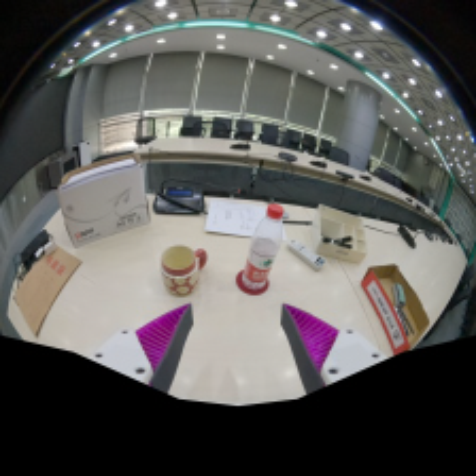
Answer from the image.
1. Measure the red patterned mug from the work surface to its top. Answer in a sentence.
It stands 9 centimetres high.
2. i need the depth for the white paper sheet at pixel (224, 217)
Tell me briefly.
Around 68 centimetres.
